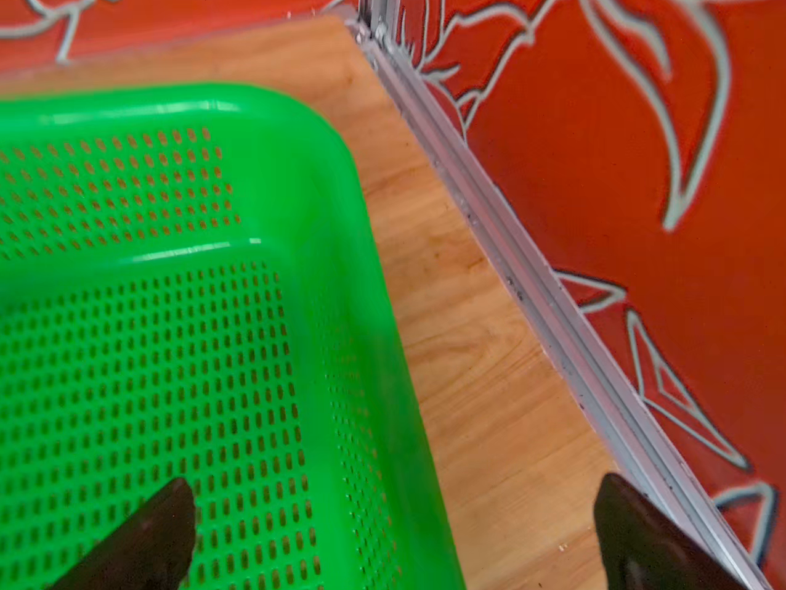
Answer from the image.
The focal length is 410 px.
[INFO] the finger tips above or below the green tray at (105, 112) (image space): Below.
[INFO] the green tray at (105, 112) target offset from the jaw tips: 15.1 cm left, 5.7 cm up, 15.7 cm forward.
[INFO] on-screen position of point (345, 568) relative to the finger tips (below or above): Below.
